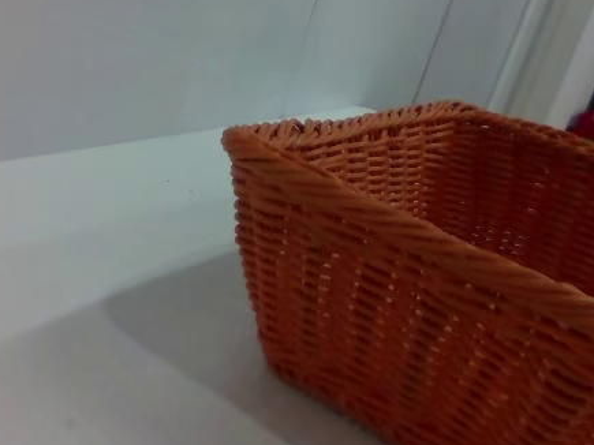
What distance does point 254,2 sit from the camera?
70.0 centimetres

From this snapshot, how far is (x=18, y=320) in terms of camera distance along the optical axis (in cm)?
39.1

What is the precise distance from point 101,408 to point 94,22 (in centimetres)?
29.5

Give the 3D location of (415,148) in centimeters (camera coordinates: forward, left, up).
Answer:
(53.3, -7.5, 4.8)

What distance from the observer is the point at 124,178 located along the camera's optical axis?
58.6 cm

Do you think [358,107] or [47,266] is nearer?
[47,266]

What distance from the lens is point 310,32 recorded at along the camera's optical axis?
80.6 cm

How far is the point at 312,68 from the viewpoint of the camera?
0.839 m

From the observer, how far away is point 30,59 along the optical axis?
1.695 feet

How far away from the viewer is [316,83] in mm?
863

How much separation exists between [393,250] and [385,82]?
0.715 metres

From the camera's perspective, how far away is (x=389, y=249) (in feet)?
1.068

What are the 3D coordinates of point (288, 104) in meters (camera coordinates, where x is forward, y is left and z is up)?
(0.833, 0.008, 0.119)

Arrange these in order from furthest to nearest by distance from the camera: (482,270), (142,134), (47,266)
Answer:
(142,134) → (47,266) → (482,270)

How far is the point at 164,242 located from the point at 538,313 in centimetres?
26.9

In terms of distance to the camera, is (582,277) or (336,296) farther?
(582,277)

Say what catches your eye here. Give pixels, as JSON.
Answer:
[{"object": "orange basket", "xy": [377, 298]}]

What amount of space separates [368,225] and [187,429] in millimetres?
120
